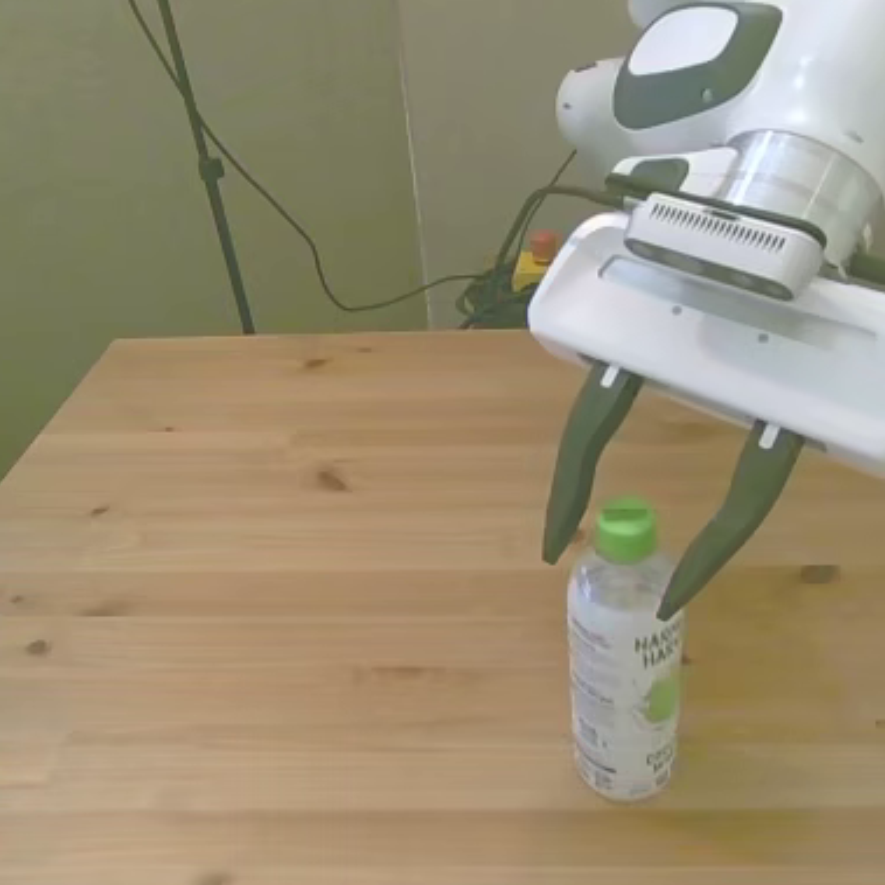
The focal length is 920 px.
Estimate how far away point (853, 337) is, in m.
0.410
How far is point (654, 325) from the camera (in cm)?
44.7
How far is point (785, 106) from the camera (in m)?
0.439
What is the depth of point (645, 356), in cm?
44.4
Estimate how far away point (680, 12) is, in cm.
50.2
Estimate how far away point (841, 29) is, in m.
0.438
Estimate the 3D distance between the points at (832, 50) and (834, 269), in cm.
10.6
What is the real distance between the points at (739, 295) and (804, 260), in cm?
3.4
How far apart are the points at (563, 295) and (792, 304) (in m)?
0.115
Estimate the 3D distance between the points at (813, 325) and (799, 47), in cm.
14.0
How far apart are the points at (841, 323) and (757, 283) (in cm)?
4.4
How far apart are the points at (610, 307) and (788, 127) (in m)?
0.118
